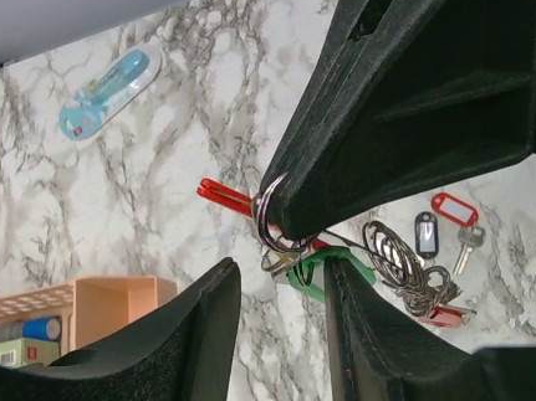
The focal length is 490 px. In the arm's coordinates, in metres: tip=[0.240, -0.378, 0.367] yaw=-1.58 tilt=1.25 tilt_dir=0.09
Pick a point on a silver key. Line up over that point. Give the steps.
Silver key: pixel (470, 236)
Where the gripper would land: (282, 269)
Gap right in the image ≈ 0.077 m
Gap up in the image ≈ 0.106 m
Image right, in the arm's axes = (cos(yaw), sin(yaw)) = (cos(-1.58), sin(-1.58)) = (-0.009, -1.000)
Image up, in the arm's axes = (-sin(yaw), cos(yaw)) = (1.000, -0.009)
Move = gap right × image right + gap up × image up = 0.077 × (-0.009, -1.000) + 0.106 × (1.000, -0.009) = (0.105, -0.078) m
Goal = tip + move = (0.240, -0.378) + (0.105, -0.078) = (0.345, -0.456) m
Distance to move = √(0.105² + (-0.078)²) = 0.131 m
Lined up before moving (within 0.02 m)? 0.131 ≥ 0.02, so no
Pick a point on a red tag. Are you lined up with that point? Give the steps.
Red tag: pixel (452, 207)
Where the gripper would land: (282, 269)
Gap right in the image ≈ 0.063 m
Gap up in the image ≈ 0.136 m
Image right, in the arm's axes = (cos(yaw), sin(yaw)) = (cos(-1.58), sin(-1.58)) = (-0.009, -1.000)
Image up, in the arm's axes = (-sin(yaw), cos(yaw)) = (1.000, -0.009)
Move = gap right × image right + gap up × image up = 0.063 × (-0.009, -1.000) + 0.136 × (1.000, -0.009) = (0.135, -0.064) m
Goal = tip + move = (0.240, -0.378) + (0.135, -0.064) = (0.375, -0.442) m
Distance to move = √(0.135² + (-0.064)²) = 0.149 m
Lined up (within 0.02 m)? 0.149 ≥ 0.02, so no
